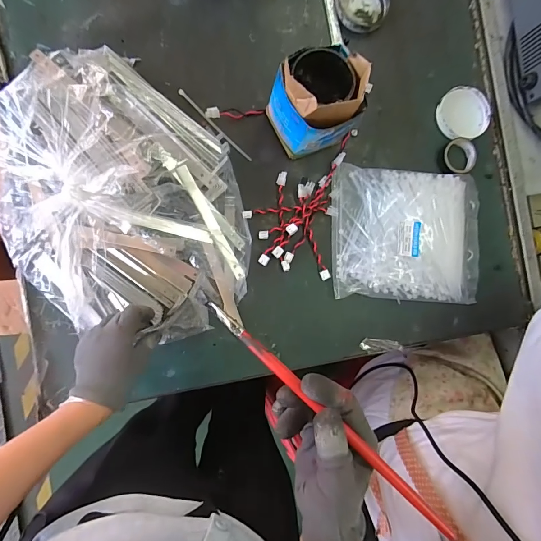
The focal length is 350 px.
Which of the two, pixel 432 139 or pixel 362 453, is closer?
pixel 362 453

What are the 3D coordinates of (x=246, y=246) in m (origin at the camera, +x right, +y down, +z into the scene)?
(-0.036, -0.036, 0.531)

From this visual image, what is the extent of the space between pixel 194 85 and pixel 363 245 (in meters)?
0.356

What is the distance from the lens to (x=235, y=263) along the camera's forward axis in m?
0.530

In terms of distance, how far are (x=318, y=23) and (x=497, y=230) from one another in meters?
0.452

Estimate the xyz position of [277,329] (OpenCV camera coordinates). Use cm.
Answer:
(1.2, 9.2, 54.5)

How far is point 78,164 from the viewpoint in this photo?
0.424m

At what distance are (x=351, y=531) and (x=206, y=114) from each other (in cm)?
52.6

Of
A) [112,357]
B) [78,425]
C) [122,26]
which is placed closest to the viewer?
[78,425]

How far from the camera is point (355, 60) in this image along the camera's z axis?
1.489ft

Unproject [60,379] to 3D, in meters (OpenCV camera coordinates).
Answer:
(-0.296, 0.153, 0.500)

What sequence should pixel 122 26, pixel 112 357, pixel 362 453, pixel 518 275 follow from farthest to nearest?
pixel 518 275 > pixel 122 26 > pixel 112 357 > pixel 362 453

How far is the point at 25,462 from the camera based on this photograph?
32.2 cm

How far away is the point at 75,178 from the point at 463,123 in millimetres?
594

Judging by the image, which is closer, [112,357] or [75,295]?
[112,357]

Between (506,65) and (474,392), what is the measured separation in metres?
0.566

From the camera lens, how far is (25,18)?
519 millimetres

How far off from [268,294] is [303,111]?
10.22 inches

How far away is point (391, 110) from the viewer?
0.587 metres

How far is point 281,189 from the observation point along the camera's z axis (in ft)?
1.787

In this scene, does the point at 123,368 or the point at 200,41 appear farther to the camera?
the point at 200,41

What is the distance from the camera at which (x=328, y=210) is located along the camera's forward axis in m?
0.550

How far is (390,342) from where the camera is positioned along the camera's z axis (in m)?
0.558
